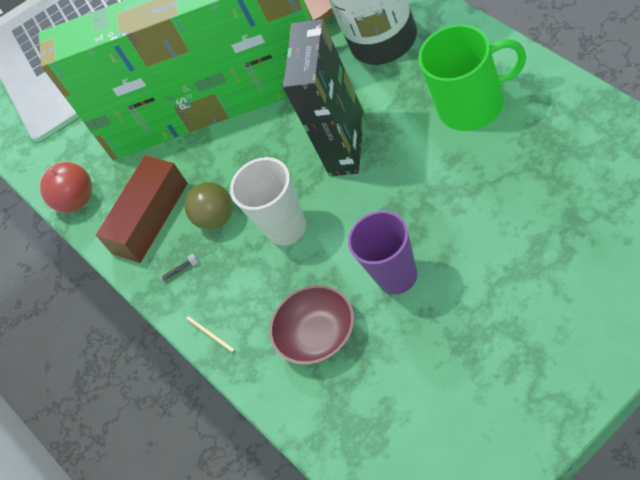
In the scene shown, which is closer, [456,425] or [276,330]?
[456,425]

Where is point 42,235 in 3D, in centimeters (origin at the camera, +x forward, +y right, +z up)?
(249.0, -56.2, 0.9)

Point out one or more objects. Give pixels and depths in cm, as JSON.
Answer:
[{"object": "box", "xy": [324, 97], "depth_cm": 132.5}, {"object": "mug", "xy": [472, 90], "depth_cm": 136.2}]

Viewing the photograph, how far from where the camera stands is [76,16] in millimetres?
1711

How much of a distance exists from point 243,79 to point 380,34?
17.4cm

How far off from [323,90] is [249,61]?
0.176 m

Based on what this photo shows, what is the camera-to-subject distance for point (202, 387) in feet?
7.168

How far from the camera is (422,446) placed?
1231 mm

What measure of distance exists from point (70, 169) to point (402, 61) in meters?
0.427

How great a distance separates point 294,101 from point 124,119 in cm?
27.8

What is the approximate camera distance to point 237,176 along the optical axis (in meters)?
1.367

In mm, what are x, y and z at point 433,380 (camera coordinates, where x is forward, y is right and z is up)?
(1266, 117, -145)

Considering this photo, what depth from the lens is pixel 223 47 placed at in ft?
4.726

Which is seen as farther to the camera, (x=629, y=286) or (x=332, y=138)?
(x=332, y=138)

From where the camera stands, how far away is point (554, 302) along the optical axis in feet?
4.170

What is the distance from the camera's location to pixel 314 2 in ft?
5.244

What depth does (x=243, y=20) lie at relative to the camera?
141.2 centimetres
